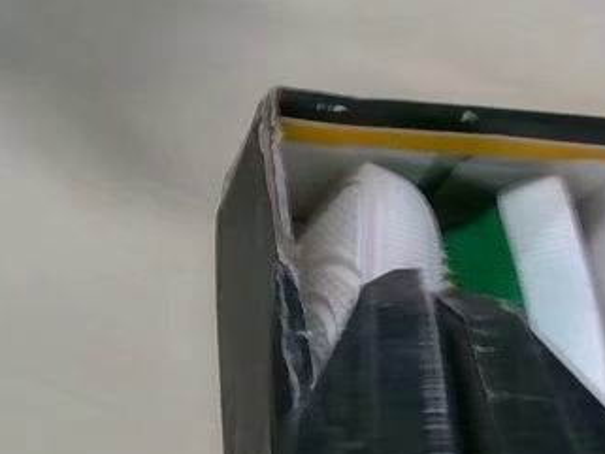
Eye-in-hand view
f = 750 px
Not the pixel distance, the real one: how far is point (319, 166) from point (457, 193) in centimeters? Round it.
4 centimetres
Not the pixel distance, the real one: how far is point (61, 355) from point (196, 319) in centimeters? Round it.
4 centimetres
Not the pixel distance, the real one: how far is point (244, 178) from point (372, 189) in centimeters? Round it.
3 centimetres
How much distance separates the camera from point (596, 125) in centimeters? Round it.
20 centimetres
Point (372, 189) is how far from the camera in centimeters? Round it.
18 centimetres
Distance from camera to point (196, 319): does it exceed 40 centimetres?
no
